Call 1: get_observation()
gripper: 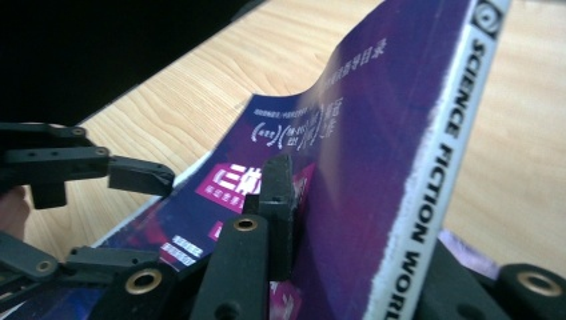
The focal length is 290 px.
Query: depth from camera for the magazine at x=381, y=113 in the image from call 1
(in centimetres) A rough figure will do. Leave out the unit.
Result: 6
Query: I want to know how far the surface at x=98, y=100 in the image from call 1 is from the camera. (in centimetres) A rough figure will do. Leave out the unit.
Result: 125
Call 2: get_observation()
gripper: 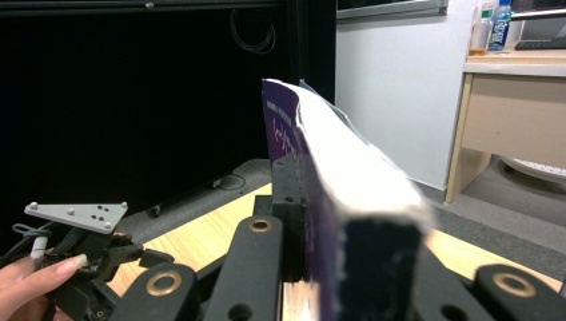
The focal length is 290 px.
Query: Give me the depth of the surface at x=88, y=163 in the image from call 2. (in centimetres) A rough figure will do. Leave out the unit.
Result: 123
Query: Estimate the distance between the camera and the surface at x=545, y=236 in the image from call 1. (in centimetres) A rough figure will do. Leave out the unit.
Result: 16
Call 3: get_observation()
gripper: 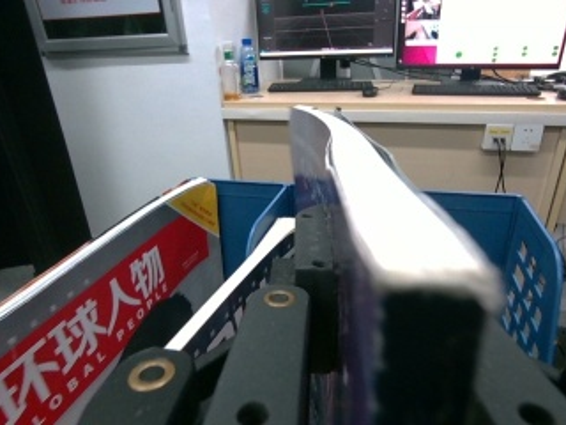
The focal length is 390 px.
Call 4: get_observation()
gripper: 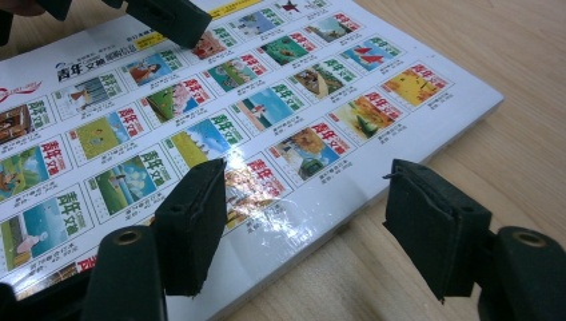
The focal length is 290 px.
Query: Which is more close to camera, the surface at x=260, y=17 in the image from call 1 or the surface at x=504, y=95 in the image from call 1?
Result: surface at x=504, y=95 in the image from call 1
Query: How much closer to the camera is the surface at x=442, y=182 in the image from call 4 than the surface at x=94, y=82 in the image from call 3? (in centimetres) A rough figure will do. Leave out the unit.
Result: 147
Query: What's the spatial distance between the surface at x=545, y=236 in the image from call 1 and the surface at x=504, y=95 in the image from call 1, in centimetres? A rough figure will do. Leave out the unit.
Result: 12
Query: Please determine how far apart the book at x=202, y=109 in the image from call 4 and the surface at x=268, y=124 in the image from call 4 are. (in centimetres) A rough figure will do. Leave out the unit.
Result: 4
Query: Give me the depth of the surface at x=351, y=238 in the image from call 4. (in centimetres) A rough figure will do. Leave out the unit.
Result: 13
